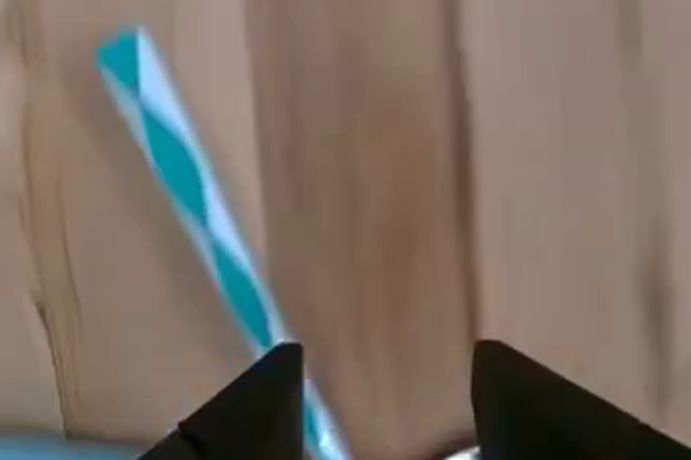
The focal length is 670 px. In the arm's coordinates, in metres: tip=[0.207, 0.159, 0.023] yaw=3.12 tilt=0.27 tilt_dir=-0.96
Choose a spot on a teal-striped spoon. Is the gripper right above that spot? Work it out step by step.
Teal-striped spoon: pixel (197, 193)
Going straight down, the gripper lands at: (405, 322)
Offset right in the picture ≈ -0.043 m
Offset up in the picture ≈ 0.026 m
Picture right, in the arm's axes = (cos(yaw), sin(yaw)) = (cos(3.12), sin(3.12)) = (-1.000, 0.022)
Picture up, in the arm's axes = (-sin(yaw), cos(yaw)) = (-0.022, -1.000)
Move = offset right × picture right + offset up × picture up = -0.043 × (-1.000, 0.022) + 0.026 × (-0.022, -1.000) = (0.042, -0.027) m
New position = tip + move = (0.207, 0.159) + (0.042, -0.027) = (0.249, 0.132) m
Length of the move = √(0.042² + (-0.027)²) = 0.050 m
Lined up (within 0.02 m)? 0.050 ≥ 0.02, so no
